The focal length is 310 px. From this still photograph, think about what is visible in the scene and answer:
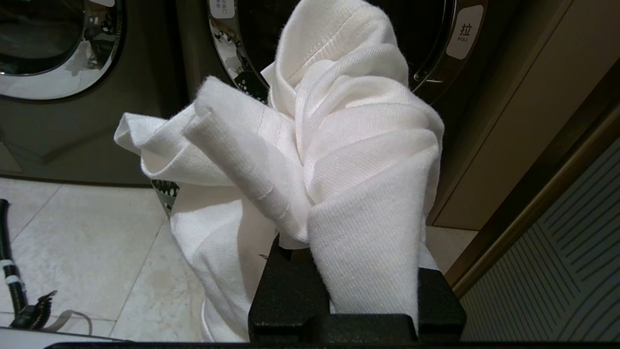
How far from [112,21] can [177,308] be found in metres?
0.63

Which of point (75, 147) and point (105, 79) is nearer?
point (105, 79)

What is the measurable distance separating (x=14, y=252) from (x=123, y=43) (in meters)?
0.58

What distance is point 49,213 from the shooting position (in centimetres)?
84.8

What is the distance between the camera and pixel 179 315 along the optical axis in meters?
0.70

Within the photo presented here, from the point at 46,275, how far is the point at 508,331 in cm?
95.9

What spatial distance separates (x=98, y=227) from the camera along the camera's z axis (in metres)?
0.84

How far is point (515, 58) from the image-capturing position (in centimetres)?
65.9

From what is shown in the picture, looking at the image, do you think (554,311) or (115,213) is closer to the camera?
(554,311)

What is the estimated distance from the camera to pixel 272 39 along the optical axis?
0.63 m

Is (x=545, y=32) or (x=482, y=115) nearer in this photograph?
(x=545, y=32)

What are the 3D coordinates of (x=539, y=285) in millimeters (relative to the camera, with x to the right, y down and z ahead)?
(324, 157, 438)

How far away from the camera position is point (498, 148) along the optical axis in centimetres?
78.2

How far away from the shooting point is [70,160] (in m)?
0.86

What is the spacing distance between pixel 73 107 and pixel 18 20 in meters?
0.20

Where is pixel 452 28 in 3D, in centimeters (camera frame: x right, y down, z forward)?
(27.0, -27.8, 59.5)

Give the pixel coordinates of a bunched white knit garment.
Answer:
(311, 146)

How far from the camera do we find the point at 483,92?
0.74 metres
